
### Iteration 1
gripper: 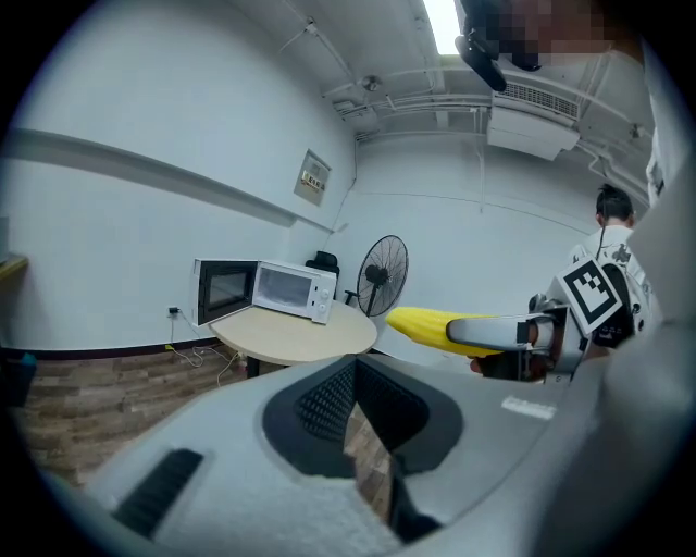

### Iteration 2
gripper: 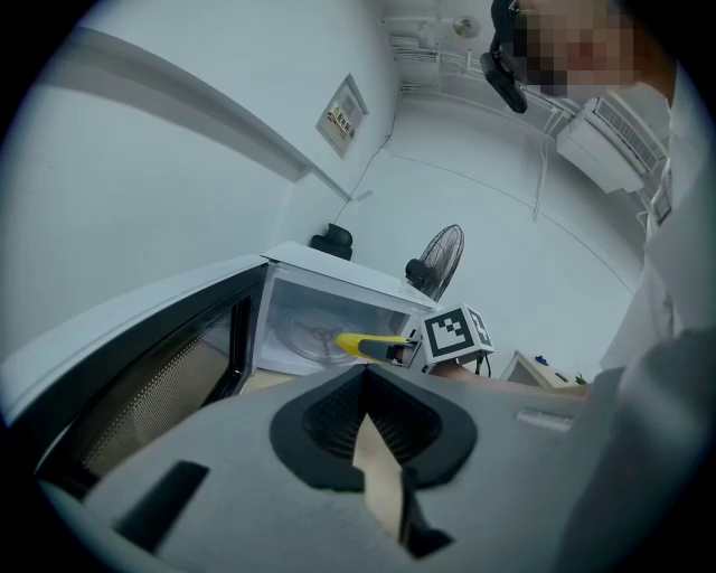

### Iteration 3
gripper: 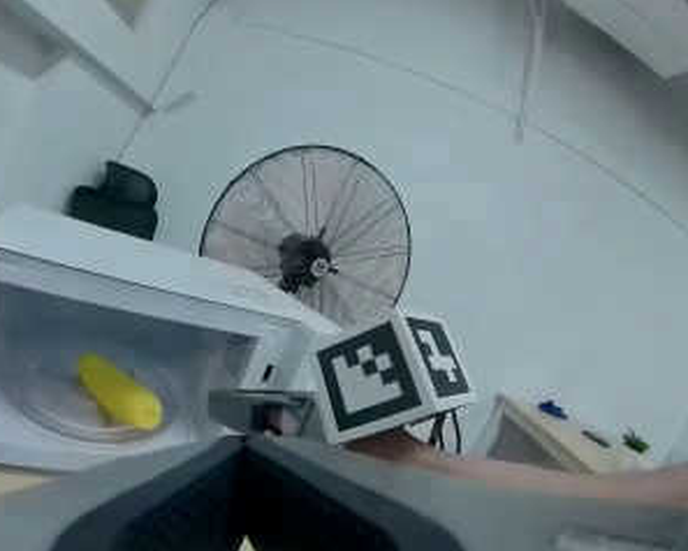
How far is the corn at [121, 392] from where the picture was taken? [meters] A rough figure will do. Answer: 0.3 m.
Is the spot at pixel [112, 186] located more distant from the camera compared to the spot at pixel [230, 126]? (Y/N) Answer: N.
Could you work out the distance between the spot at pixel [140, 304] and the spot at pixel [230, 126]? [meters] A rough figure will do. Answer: 1.5 m.
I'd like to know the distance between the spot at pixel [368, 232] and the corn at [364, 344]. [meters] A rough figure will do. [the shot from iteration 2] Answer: 1.5 m.
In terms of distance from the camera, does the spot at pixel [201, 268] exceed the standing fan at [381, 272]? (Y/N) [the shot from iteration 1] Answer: N.
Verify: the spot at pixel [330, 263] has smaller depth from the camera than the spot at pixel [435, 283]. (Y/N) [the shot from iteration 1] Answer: N.
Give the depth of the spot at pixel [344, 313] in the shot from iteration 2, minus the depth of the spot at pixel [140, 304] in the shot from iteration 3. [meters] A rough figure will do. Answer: 0.3 m.
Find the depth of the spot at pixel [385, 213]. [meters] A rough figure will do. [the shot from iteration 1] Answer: 2.0 m.
